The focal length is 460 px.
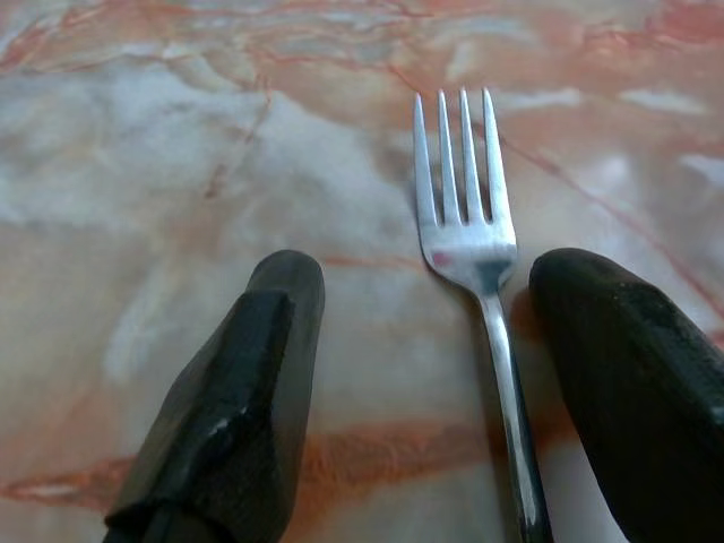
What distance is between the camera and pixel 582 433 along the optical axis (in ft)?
0.275

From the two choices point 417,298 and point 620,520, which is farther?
point 417,298

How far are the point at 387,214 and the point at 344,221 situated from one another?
12 mm

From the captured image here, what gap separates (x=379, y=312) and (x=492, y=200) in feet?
0.144

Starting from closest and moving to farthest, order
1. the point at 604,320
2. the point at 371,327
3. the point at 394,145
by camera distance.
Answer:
the point at 604,320 → the point at 371,327 → the point at 394,145

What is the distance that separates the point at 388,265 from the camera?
0.119m

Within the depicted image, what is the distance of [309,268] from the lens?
89 millimetres

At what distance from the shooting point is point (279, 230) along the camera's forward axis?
129 millimetres

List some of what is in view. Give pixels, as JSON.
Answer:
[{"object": "silver fork", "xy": [462, 233]}]

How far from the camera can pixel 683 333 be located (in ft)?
0.211

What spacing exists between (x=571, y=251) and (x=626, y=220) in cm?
3.7

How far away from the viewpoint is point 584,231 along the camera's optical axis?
12.1 cm

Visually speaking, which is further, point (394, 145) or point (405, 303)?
point (394, 145)

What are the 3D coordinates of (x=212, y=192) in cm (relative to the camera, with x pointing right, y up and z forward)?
(-4.5, 2.2, 13.9)

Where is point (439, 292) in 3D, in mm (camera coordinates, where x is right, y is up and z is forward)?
(19, -7, 113)

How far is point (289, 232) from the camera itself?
12.8 centimetres

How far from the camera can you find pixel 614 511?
0.078 meters
